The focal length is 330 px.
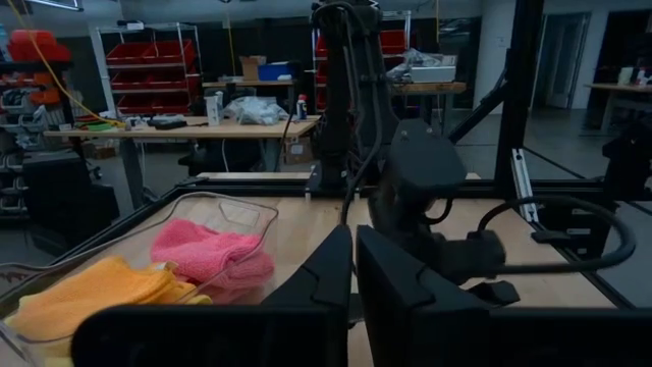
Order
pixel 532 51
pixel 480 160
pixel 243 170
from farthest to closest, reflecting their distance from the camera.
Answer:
pixel 480 160 → pixel 243 170 → pixel 532 51

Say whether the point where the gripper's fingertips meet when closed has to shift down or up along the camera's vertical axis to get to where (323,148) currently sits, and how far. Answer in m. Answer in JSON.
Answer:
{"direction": "up", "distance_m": 0.097}

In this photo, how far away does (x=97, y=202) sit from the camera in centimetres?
208.0

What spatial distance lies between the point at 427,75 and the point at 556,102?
13.769 feet

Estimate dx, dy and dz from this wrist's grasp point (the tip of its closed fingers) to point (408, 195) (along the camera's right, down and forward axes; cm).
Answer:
(5.7, -1.1, 16.8)

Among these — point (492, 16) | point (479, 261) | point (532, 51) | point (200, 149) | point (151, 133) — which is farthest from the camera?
point (492, 16)

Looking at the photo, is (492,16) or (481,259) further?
(492,16)

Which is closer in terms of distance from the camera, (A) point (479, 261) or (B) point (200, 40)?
(A) point (479, 261)

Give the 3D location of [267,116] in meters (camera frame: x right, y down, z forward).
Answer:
(-0.405, -0.462, 2.197)

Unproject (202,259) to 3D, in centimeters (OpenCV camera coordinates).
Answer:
(-13.8, 8.0, 35.9)

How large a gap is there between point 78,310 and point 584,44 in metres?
6.461

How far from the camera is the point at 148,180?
2.857 meters

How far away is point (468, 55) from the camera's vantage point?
14.836ft

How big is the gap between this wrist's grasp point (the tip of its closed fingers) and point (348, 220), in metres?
0.510

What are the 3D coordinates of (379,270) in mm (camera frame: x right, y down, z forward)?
(12, 20, 76)

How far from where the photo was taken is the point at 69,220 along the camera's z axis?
201.1cm

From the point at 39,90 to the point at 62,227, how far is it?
99.1cm

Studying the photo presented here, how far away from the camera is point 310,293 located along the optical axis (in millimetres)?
63

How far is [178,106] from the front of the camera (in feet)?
14.320

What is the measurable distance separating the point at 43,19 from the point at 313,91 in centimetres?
334.8

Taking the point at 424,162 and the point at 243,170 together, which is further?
the point at 243,170

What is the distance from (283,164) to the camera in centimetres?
311.0

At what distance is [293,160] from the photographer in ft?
10.251

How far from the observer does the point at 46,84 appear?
7.327 ft

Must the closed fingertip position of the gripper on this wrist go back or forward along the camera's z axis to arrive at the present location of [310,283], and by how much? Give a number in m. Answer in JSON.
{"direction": "back", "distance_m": 0.043}

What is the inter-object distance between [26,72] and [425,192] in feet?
9.736

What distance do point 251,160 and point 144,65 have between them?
2923 mm
